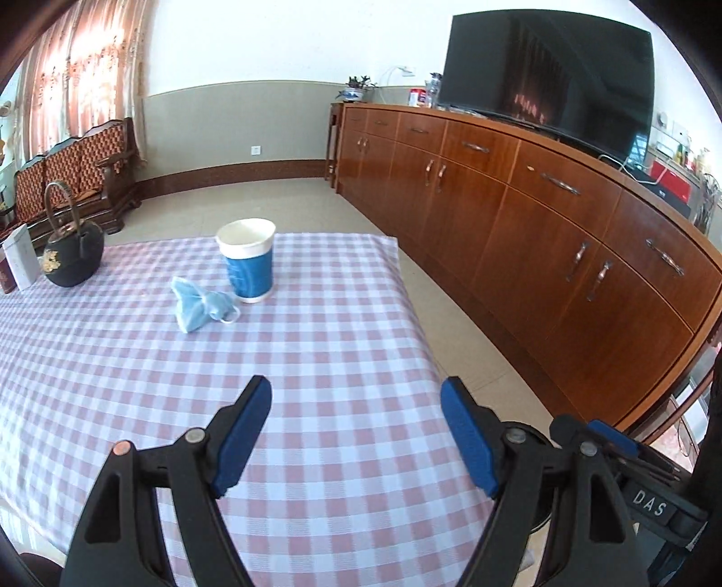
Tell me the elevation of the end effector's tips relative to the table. about 10.5cm
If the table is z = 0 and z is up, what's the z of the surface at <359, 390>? about 0.0cm
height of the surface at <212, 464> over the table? about 14.0cm
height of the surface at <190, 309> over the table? about 3.4cm
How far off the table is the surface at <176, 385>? about 0.0cm
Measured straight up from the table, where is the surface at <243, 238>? about 6.7cm
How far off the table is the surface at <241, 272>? about 4.9cm
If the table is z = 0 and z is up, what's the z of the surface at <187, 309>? about 3.5cm
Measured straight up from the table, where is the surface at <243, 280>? about 3.6cm
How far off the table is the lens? about 21.5cm
